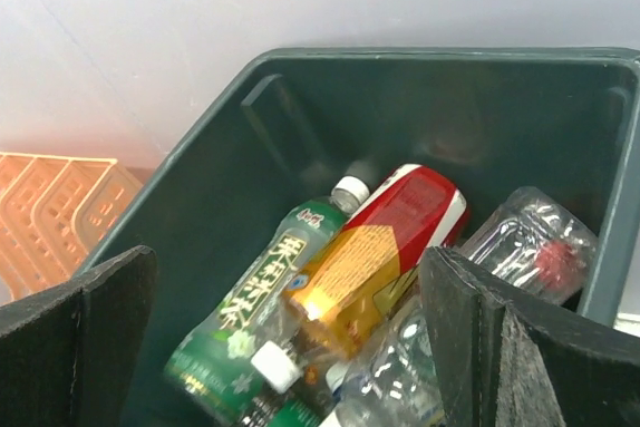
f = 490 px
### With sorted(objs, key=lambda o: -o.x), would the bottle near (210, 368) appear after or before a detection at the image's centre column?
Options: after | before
after

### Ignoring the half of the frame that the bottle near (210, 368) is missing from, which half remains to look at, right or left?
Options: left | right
left

